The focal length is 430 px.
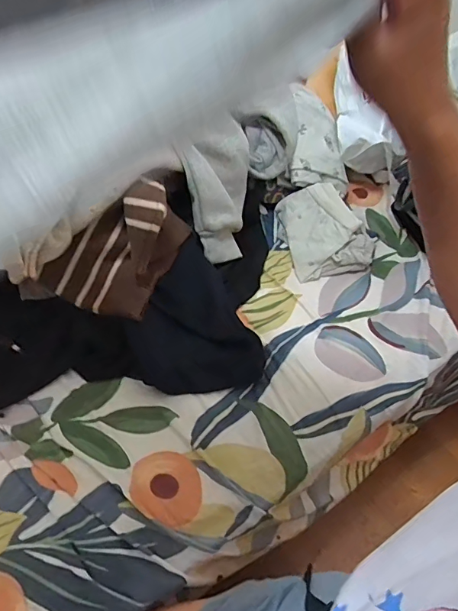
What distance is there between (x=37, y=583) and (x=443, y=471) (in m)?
0.967

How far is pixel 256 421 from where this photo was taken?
668mm

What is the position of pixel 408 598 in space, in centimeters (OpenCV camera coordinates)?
(11.7, 19.1, 27.7)

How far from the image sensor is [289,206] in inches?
35.10

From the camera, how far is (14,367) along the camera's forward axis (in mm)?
740

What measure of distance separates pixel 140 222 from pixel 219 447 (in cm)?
36.9

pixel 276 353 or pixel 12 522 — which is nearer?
pixel 12 522

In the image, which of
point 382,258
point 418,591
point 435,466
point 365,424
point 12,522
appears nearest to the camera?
point 418,591

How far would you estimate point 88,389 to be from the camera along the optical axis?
0.710 metres

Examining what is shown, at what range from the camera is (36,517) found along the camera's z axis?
591 millimetres

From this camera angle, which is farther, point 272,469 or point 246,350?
point 246,350

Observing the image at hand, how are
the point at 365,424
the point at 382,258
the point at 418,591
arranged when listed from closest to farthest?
the point at 418,591 < the point at 365,424 < the point at 382,258

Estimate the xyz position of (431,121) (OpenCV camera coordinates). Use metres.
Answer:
(0.130, -0.118, 0.276)

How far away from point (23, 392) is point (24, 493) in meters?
0.178

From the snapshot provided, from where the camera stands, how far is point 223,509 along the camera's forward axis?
61.6 cm

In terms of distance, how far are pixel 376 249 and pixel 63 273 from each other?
0.598 meters

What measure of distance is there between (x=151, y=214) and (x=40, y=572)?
51.5 centimetres

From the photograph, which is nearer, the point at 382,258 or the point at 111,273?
the point at 111,273

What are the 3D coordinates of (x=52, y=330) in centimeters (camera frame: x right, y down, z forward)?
(-30.9, 4.4, 75.6)

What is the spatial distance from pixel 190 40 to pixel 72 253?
0.574 metres

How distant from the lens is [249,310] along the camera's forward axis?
0.793m

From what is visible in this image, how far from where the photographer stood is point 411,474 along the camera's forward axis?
1.090 metres

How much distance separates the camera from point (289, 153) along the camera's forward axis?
864mm
